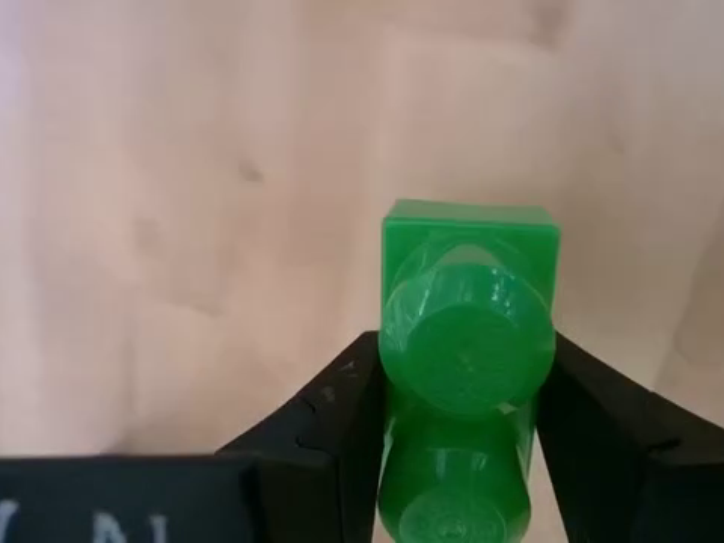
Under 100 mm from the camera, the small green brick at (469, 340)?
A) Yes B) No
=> A)
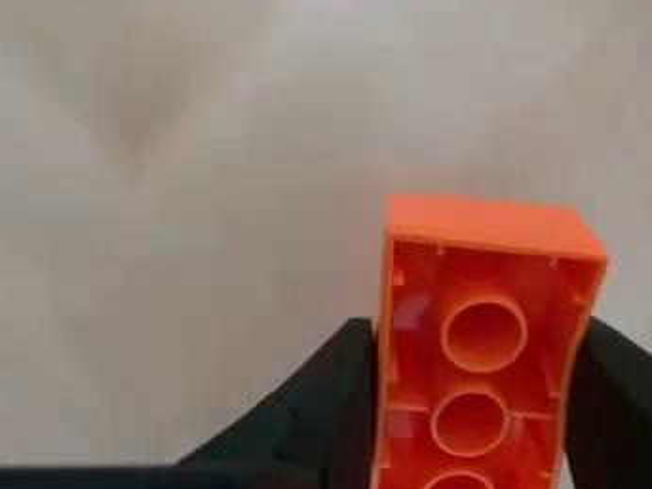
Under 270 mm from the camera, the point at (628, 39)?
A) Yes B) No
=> A)
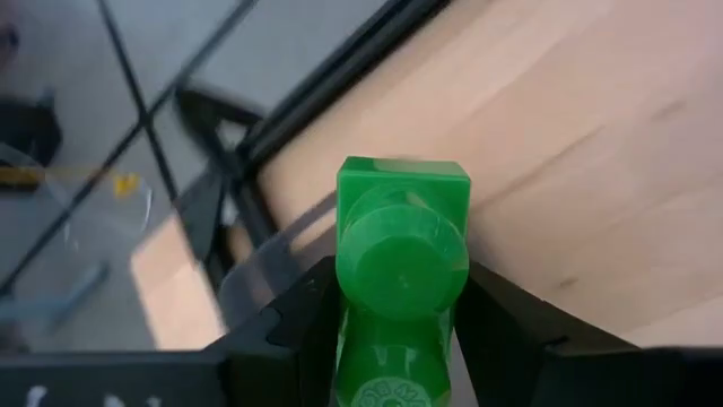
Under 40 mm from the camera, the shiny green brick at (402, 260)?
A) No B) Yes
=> A)
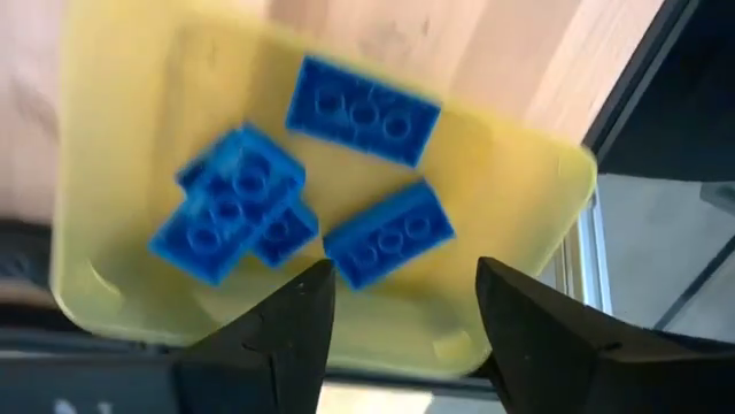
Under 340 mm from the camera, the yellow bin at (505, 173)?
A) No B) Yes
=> B)
